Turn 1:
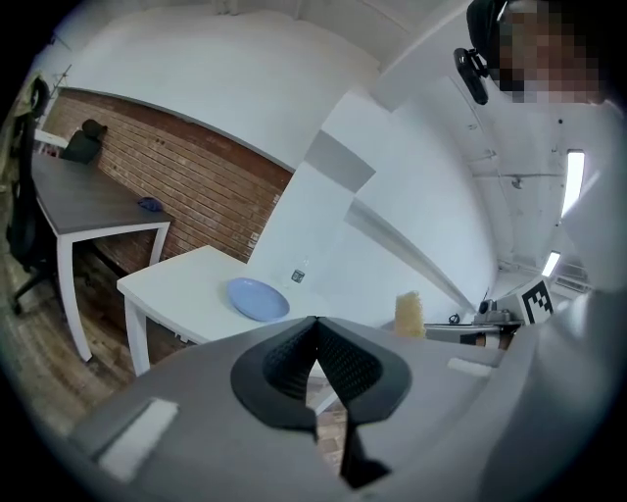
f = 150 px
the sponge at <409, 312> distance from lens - 5 inches
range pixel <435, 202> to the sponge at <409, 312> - 65 inches
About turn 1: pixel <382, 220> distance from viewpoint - 44 inches
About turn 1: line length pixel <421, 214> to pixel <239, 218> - 61 inches
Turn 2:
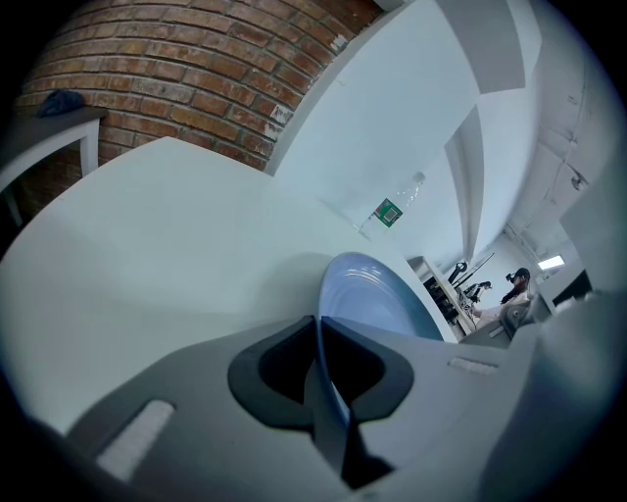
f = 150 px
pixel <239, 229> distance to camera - 6 inches
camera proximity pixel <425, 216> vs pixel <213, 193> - pixel <213, 193>
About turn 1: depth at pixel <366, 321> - 56 inches
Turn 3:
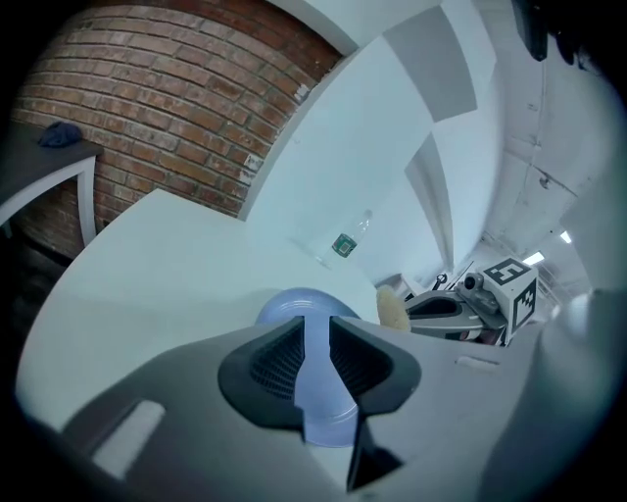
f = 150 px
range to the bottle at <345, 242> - 18 inches
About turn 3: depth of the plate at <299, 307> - 10 inches
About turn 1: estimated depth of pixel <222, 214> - 36 inches
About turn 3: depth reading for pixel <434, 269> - 90 inches
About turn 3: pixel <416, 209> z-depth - 40 inches
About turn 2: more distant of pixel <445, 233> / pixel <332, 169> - pixel <445, 233>
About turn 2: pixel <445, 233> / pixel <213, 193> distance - 71 inches
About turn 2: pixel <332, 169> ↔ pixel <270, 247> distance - 11 inches
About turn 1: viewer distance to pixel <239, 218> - 38 inches
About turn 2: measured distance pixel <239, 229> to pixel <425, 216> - 48 inches
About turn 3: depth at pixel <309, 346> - 8 inches
